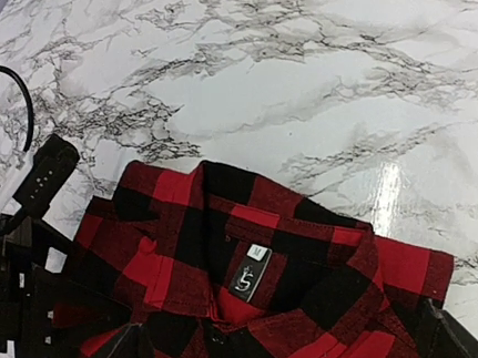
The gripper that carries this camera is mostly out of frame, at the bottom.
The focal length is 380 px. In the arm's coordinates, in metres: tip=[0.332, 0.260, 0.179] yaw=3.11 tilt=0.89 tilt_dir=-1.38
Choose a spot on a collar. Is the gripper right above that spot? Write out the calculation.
Collar: pixel (302, 340)
Where the gripper would land: (332, 323)
Gap right in the image ~ -0.019 m
Gap up in the image ~ -0.011 m
Image right, in the arm's axes = (cos(yaw), sin(yaw)) = (cos(3.11), sin(3.11)) = (-1.000, 0.032)
Image up, in the arm's axes = (-sin(yaw), cos(yaw)) = (-0.032, -1.000)
Move = gap right * image right + gap up * image up = -0.019 * (-1.000, 0.032) + (-0.011) * (-0.032, -1.000) = (0.019, 0.010) m
New position = tip + move = (0.332, 0.260) + (0.019, 0.010) = (0.351, 0.270) m
Length of the move = sqrt(0.019**2 + 0.010**2) = 0.021 m
Lined up (within 0.02 m)? 0.021 >= 0.02, so no
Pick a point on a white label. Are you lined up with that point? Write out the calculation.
White label: pixel (257, 252)
Where the gripper would land: (332, 323)
Gap right in the image ~ -0.048 m
Gap up in the image ~ 0.048 m
Image right, in the arm's axes = (cos(yaw), sin(yaw)) = (cos(3.11), sin(3.11)) = (-1.000, 0.032)
Image up, in the arm's axes = (-sin(yaw), cos(yaw)) = (-0.032, -1.000)
Move = gap right * image right + gap up * image up = -0.048 * (-1.000, 0.032) + 0.048 * (-0.032, -1.000) = (0.046, -0.050) m
New position = tip + move = (0.332, 0.260) + (0.046, -0.050) = (0.378, 0.210) m
Length of the move = sqrt(0.046**2 + (-0.050)**2) = 0.068 m
Lined up (within 0.02 m)? 0.068 >= 0.02, so no
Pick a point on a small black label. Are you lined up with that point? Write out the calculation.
Small black label: pixel (248, 276)
Where the gripper would land: (332, 323)
Gap right in the image ~ -0.053 m
Gap up in the image ~ 0.031 m
Image right, in the arm's axes = (cos(yaw), sin(yaw)) = (cos(3.11), sin(3.11)) = (-1.000, 0.032)
Image up, in the arm's axes = (-sin(yaw), cos(yaw)) = (-0.032, -1.000)
Move = gap right * image right + gap up * image up = -0.053 * (-1.000, 0.032) + 0.031 * (-0.032, -1.000) = (0.052, -0.033) m
New position = tip + move = (0.332, 0.260) + (0.052, -0.033) = (0.384, 0.227) m
Length of the move = sqrt(0.052**2 + (-0.033)**2) = 0.062 m
Lined up (within 0.02 m)? 0.062 >= 0.02, so no
